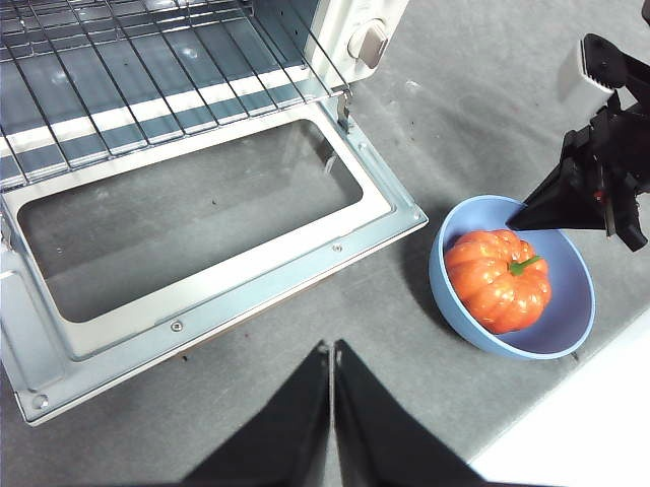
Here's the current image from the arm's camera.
Input: From the camera's perspective, does the orange pumpkin sit right or left of the hand?
[A] right
[B] left
Output: [A]
Input: In the camera's frame, what displacement brings the blue bowl @ (x=561, y=330) to where the orange pumpkin @ (x=498, y=274) is? Give left/right, up/down and forward/back.
[A] 5 cm left; 4 cm up; 1 cm back
[B] 5 cm right; 4 cm up; 1 cm back
[C] 5 cm right; 4 cm down; 1 cm back
[D] 5 cm left; 4 cm down; 1 cm back
Output: [A]
